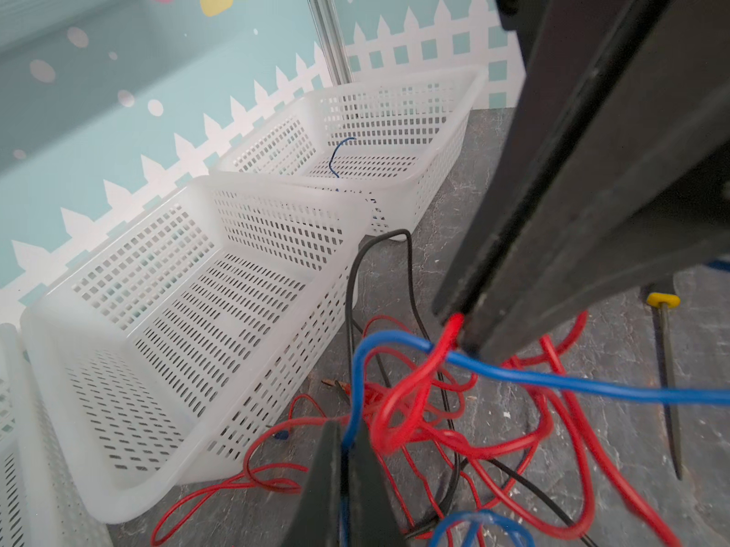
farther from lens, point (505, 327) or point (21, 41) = point (21, 41)
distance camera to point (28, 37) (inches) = 12.2
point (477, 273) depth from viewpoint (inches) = 2.8
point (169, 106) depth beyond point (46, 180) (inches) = 3.6
